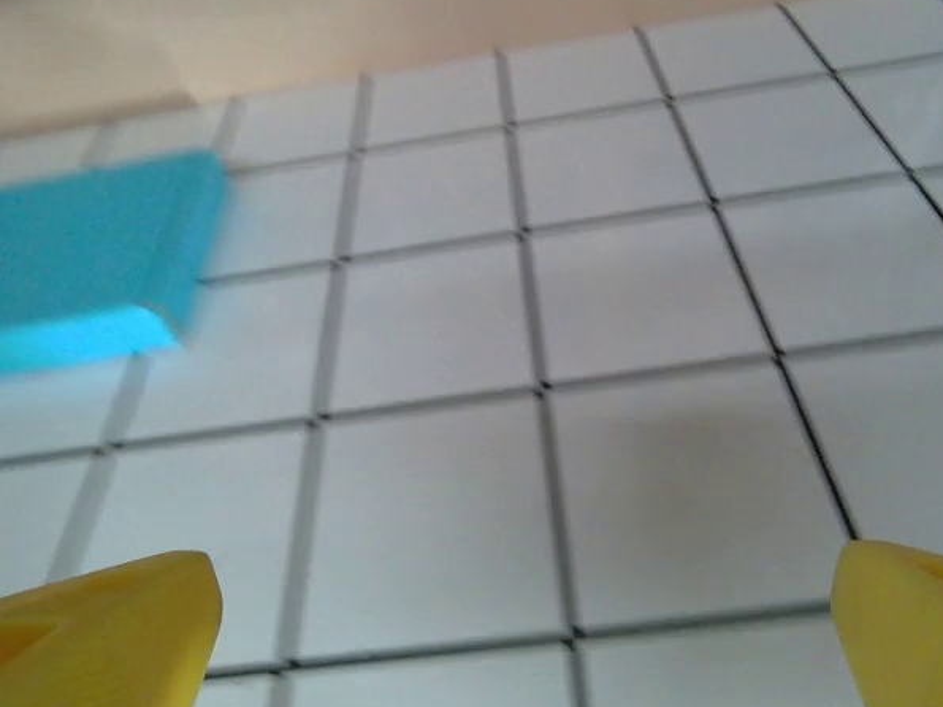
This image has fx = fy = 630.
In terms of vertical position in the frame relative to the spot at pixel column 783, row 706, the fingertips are further up.
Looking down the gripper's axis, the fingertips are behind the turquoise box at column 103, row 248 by 24.9 cm.
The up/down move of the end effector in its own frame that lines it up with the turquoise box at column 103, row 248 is 2.5 cm down.
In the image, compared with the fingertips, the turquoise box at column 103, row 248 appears higher.
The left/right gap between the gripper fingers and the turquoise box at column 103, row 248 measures 21.6 cm left.
